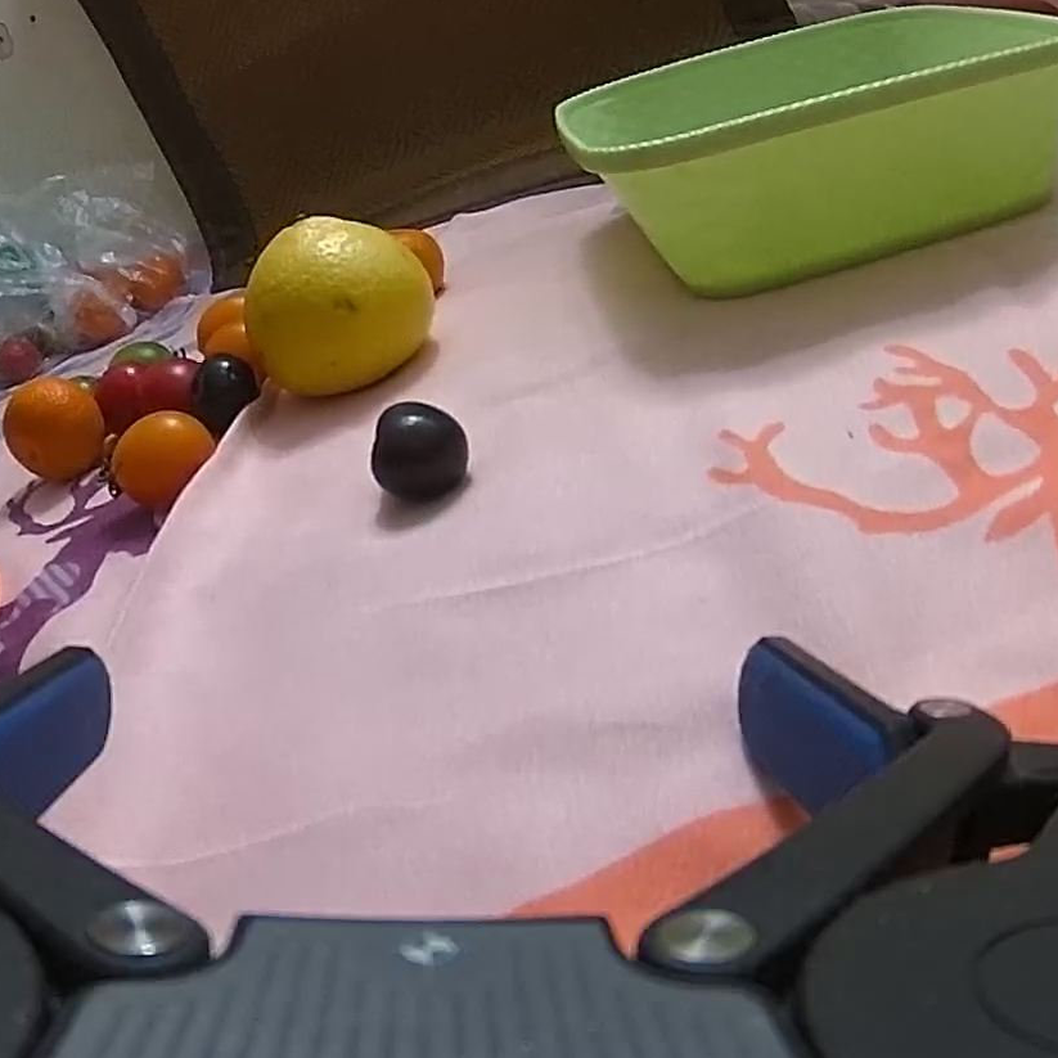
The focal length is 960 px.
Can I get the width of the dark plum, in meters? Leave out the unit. 0.024
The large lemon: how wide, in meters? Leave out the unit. 0.062
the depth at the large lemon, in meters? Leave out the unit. 0.296
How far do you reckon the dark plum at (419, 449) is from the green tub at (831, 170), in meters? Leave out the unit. 0.135
